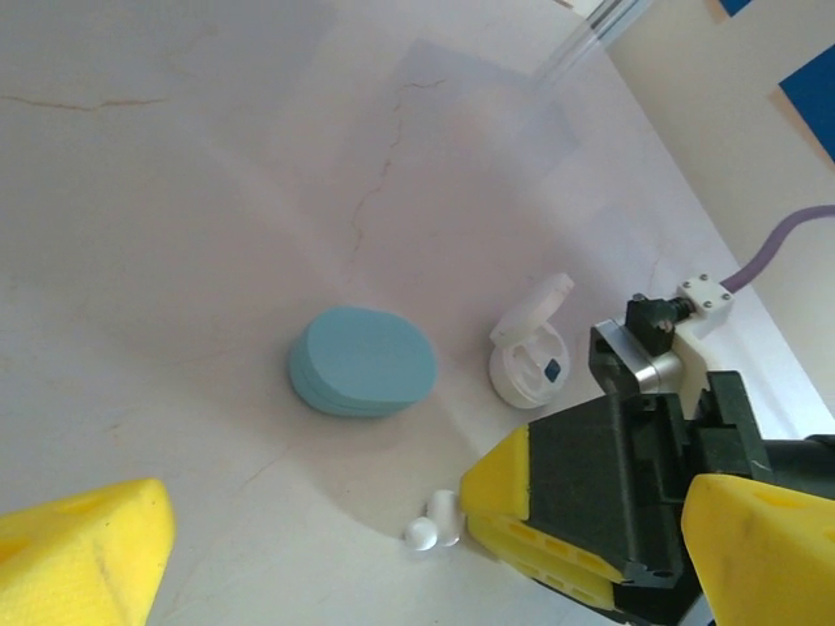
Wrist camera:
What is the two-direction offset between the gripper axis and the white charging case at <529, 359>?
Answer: 5.5 cm right / 6.7 cm down
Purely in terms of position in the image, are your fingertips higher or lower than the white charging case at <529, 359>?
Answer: lower
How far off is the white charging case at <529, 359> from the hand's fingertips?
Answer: 18.5 cm
